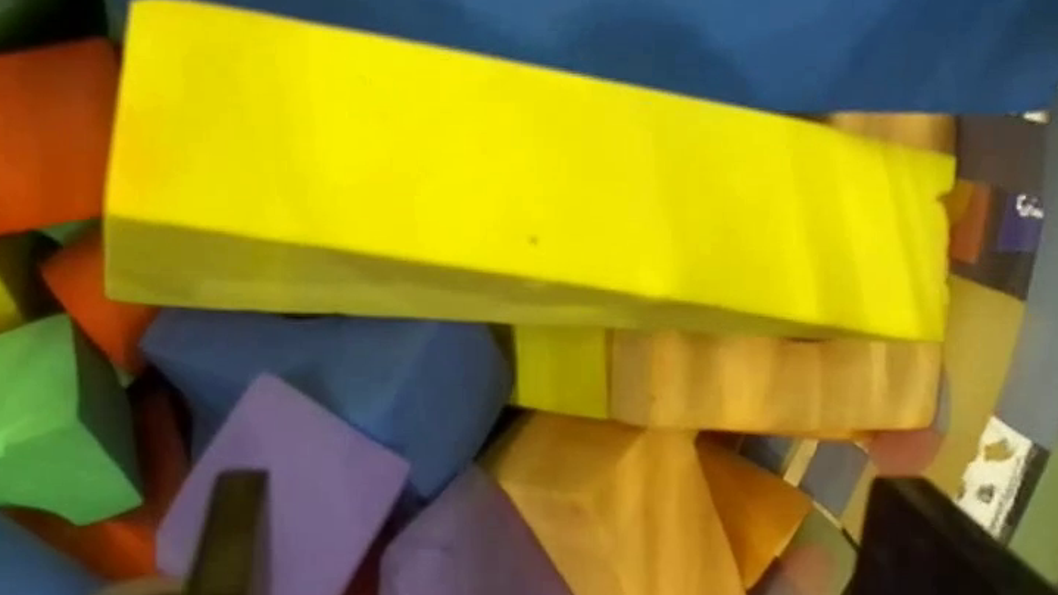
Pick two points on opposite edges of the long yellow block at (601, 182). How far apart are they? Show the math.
Real size ≈ 15.0 cm
Edges: (110, 148), (944, 207)
Size in the image = √((944 − 110)² + (207 − 148)²) = 836 px
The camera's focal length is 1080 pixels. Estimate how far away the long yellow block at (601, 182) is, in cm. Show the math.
Distance from the camera = focal length × real size / size in the image = 1080 × 15.0 / 836 = 19.4 cm
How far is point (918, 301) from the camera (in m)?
0.198
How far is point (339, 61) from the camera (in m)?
0.178
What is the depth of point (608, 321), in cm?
20.7
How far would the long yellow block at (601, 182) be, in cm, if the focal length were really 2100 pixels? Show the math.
Distance from the camera = focal length × real size / size in the image = 2100 × 15.0 / 836 = 37.7 cm
